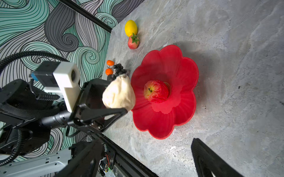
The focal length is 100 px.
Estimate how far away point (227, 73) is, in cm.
22.7
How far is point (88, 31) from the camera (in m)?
0.746
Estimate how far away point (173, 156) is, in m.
0.267
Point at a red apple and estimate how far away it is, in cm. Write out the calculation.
Location: (156, 91)
Opposite edges: (155, 102), (157, 80)
Size in pixels = sqrt((157 - 155)**2 + (102 - 80)**2) = 22 px
Physical size ~ 6.2 cm
Depth = focal length * physical size / size in pixels = 100 * 6.2 / 22 = 28.2 cm
